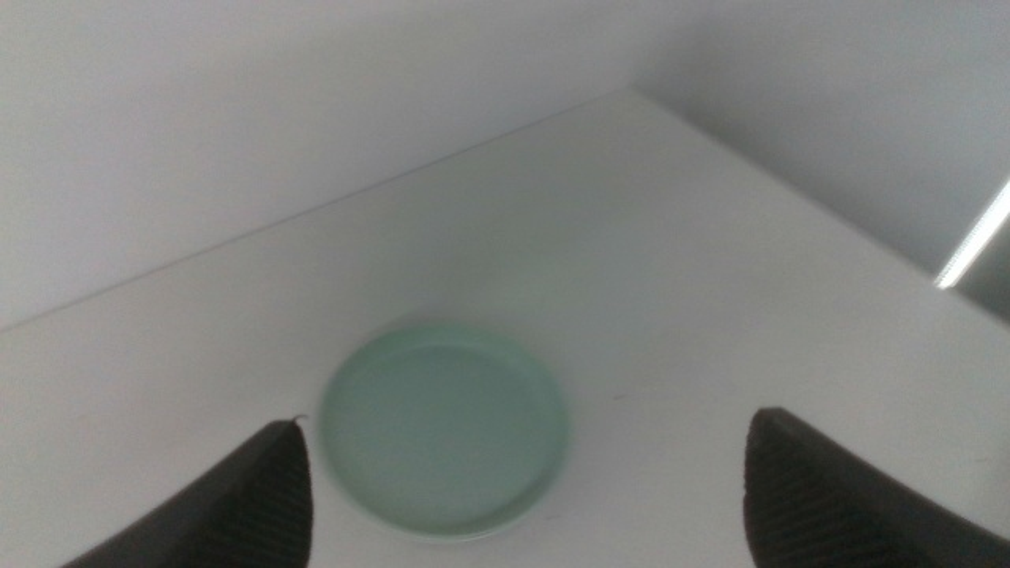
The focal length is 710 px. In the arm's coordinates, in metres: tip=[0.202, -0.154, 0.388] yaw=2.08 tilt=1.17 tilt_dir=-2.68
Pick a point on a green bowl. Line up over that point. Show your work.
Green bowl: pixel (442, 426)
Where the gripper would land: below the picture
Gap right in the picture ≈ -0.022 m
Gap up in the picture ≈ 0.253 m
Picture right, in the arm's axes = (cos(yaw), sin(yaw)) = (cos(2.08), sin(2.08)) = (-0.487, 0.873)
Picture up, in the arm's axes = (-sin(yaw), cos(yaw)) = (-0.873, -0.487)
Move = gap right · picture right + gap up · picture up = -0.022 · (-0.487, 0.873) + 0.253 · (-0.873, -0.487) = (-0.210, -0.142) m
Target = tip + move = (0.202, -0.154) + (-0.210, -0.142) = (-0.008, -0.296) m
Length of the move = √((-0.210)² + (-0.142)²) = 0.254 m
Lined up to begin with (within 0.02 m)? 0.254 ≥ 0.02, so no
